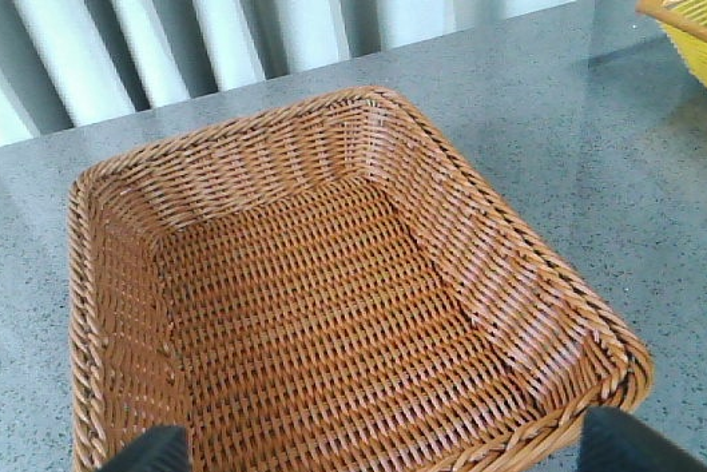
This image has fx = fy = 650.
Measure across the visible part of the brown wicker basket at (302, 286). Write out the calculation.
True size ≈ 23.9 cm
Edge pixels: (76, 420), (525, 225)
Apparent size = √((525 − 76)² + (420 − 225)²) = 490 px
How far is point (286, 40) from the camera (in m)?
0.681
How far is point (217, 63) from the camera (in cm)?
67.4
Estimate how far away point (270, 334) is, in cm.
39.3
